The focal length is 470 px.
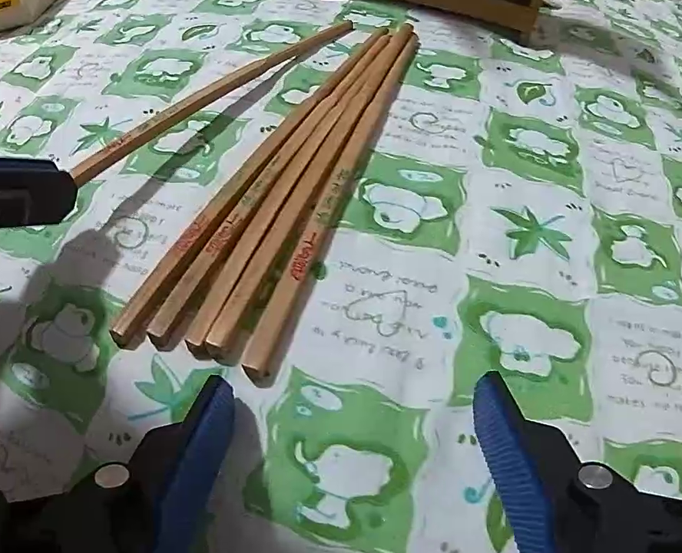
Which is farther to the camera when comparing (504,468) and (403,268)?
(403,268)

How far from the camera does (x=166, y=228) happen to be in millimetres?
156

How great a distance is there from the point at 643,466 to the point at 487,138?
0.14m

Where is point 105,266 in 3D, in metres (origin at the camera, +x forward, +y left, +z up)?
(0.146, 0.080, 0.003)

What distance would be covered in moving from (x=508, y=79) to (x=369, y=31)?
82 mm

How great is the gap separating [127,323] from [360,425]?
0.07 metres

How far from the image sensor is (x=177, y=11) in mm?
255

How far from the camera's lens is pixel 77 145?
18.2 centimetres

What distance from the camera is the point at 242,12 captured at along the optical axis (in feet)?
0.82

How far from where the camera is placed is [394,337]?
0.441 ft

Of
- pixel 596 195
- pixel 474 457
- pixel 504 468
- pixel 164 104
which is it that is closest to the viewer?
pixel 504 468

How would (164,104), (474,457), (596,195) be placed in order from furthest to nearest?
(164,104), (596,195), (474,457)

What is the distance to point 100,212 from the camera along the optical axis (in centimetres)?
16.0

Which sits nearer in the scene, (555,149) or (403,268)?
(403,268)

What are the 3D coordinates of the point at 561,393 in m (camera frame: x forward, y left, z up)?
(0.123, -0.063, -0.034)

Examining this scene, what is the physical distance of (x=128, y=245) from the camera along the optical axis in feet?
0.50

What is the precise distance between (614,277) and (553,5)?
24.6 centimetres

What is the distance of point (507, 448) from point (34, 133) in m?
0.23

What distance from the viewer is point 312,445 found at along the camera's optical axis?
0.381ft

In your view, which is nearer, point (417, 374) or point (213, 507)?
point (213, 507)

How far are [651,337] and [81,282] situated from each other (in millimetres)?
192

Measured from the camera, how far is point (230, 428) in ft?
0.37

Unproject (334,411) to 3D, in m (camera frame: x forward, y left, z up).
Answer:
(0.122, 0.002, -0.036)
